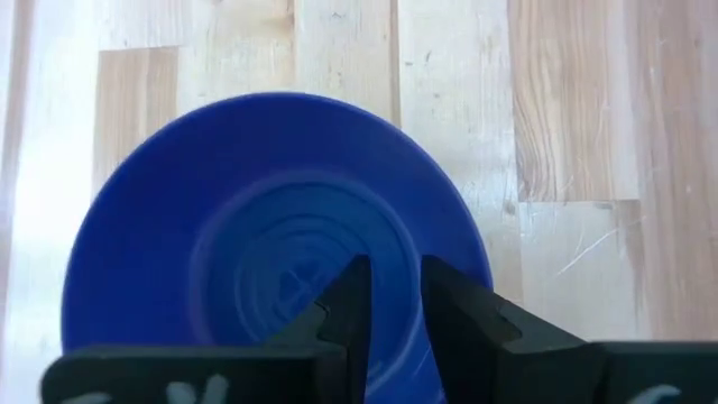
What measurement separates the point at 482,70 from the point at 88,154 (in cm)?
17.0

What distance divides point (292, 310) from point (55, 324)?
10.2cm

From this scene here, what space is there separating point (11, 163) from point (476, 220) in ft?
0.659

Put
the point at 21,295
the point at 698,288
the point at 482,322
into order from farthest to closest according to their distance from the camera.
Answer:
the point at 21,295
the point at 698,288
the point at 482,322

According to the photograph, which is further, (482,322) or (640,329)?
(640,329)

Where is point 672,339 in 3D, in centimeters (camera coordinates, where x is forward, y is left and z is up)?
(12.6, -10.9, -4.7)

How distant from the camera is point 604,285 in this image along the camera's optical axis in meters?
0.130

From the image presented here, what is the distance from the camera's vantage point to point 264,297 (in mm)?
141

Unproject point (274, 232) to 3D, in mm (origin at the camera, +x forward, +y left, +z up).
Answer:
(142, 33, -11)

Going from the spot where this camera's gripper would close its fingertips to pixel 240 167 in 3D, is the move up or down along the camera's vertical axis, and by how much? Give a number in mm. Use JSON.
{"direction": "up", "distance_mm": 32}

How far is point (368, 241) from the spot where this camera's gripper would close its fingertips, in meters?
0.030

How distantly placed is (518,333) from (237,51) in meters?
0.151

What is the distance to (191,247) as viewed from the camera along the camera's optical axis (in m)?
0.137

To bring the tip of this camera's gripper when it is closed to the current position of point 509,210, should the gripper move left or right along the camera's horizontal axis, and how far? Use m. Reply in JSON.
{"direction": "right", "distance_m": 0.045}

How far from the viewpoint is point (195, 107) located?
6.06 inches

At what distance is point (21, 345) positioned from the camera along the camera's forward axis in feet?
0.493

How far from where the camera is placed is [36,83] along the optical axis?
0.535ft

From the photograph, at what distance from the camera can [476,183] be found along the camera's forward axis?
139 mm

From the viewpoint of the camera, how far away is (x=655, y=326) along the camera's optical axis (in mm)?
127

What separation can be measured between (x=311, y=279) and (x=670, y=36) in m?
0.165

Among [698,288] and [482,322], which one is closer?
[482,322]

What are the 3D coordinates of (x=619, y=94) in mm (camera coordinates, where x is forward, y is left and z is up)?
(137, -98, 42)

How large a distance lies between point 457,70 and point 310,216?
82 millimetres

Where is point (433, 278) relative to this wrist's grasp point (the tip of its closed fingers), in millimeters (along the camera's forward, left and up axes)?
(-20, -7, 0)

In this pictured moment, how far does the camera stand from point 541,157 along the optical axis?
0.137m

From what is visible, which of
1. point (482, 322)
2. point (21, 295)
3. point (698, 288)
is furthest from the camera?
point (21, 295)

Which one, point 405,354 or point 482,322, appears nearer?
point 482,322
